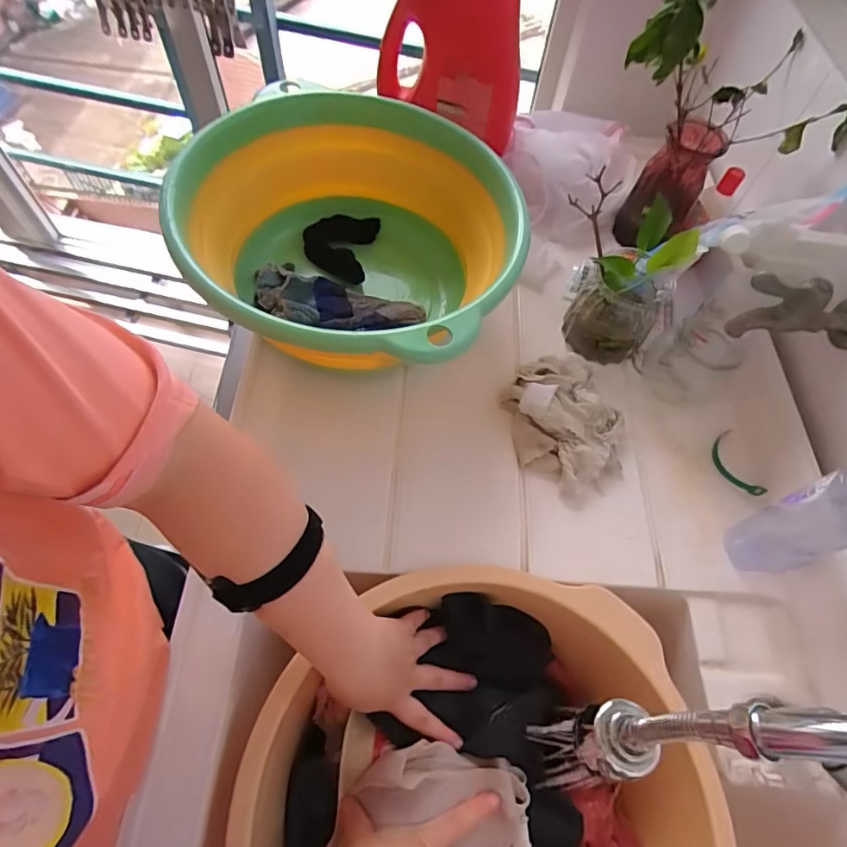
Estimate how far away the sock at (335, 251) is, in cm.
65.1
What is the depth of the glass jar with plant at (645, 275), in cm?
55.8
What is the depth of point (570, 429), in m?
0.524
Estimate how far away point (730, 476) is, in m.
0.549
